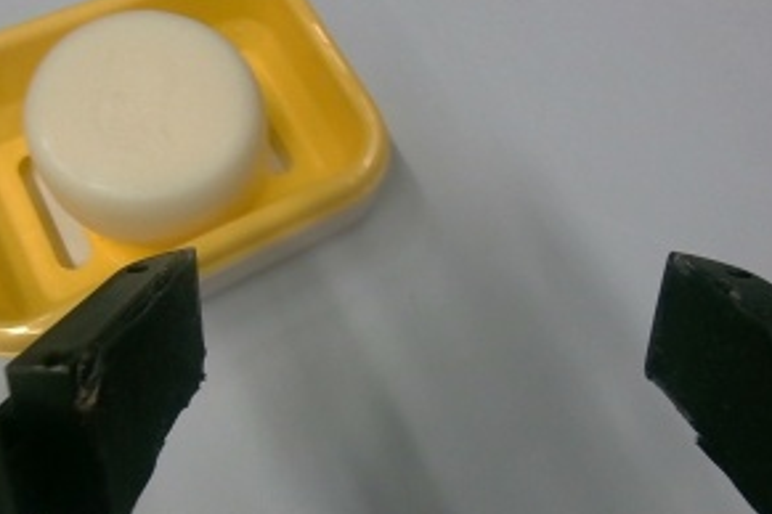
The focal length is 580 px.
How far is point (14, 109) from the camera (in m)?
0.181
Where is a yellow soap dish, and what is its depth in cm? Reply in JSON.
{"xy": [11, 260], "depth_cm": 17.1}
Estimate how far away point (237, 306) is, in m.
0.188
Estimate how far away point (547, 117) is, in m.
0.226
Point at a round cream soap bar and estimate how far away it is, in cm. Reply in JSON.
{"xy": [144, 104], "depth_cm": 15.4}
